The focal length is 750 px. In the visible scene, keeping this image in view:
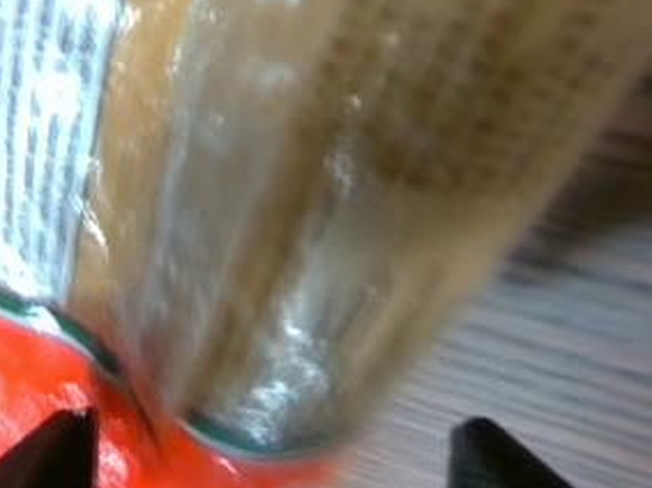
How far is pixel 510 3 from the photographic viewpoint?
53 mm

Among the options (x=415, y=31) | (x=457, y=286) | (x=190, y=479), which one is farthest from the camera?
(x=190, y=479)

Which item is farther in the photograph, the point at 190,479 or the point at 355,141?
the point at 190,479

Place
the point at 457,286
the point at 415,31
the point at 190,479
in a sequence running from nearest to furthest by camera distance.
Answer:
the point at 415,31, the point at 457,286, the point at 190,479

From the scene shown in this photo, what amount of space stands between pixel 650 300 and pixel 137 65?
75 millimetres

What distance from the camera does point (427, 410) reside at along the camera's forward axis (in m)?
0.13

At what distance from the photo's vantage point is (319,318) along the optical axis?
0.07 m

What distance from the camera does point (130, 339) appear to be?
3.34 inches

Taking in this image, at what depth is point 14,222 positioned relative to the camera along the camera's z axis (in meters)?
0.08

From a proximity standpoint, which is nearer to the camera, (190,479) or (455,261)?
(455,261)

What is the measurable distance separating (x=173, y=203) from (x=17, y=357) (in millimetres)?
41

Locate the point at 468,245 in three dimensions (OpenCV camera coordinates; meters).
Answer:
(0.013, 0.000, 0.070)

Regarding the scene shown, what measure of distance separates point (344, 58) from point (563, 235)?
0.181 feet

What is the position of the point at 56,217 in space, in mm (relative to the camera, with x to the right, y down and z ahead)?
(-29, -3, 78)

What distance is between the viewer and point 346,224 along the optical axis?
0.07 m

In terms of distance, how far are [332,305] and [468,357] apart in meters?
0.05

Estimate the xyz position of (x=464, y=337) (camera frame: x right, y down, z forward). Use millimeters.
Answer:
(21, 14, 118)

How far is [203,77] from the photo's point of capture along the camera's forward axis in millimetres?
61

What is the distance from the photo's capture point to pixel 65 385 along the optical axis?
96 mm

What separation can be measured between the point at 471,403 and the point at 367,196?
0.240 feet

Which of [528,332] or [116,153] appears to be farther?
[528,332]

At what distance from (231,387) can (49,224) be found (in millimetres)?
27

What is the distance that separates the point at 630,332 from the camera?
0.11 metres
